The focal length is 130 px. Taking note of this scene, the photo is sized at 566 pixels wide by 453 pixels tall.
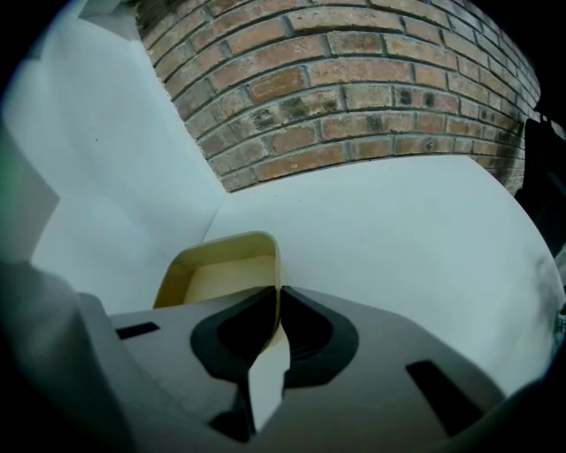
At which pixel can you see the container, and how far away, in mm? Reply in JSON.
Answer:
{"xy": [220, 270], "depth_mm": 160}

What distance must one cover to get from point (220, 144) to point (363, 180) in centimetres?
34.1

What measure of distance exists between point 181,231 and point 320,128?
378 mm

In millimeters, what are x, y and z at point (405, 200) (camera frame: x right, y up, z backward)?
(216, 42, -184)

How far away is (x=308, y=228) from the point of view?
0.708 ft

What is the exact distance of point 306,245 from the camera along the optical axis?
0.195 m

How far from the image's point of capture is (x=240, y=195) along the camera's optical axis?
36.5cm

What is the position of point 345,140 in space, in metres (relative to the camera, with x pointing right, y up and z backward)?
(0.145, 0.194, -0.262)

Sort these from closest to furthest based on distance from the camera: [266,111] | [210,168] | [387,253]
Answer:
[387,253] → [266,111] → [210,168]

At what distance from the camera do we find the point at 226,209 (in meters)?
0.338

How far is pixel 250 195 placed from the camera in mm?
343

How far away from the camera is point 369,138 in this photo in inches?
9.80

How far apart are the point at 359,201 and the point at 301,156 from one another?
6.91 inches

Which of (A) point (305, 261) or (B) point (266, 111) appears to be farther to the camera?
(B) point (266, 111)

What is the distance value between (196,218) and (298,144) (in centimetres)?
29.8

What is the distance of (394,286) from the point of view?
119mm

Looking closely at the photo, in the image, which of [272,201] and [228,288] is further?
[272,201]

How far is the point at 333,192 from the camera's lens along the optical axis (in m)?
0.252
